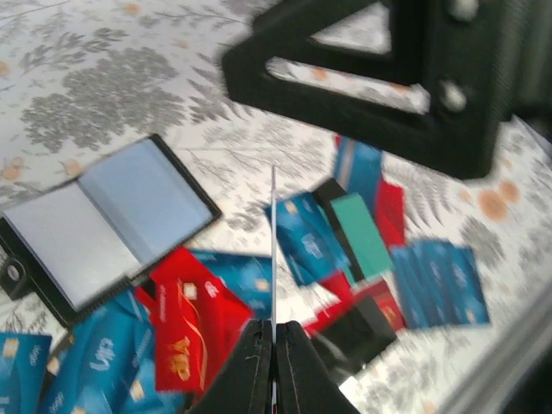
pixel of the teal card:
(x=361, y=231)
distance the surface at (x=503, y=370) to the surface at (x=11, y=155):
20.0 in
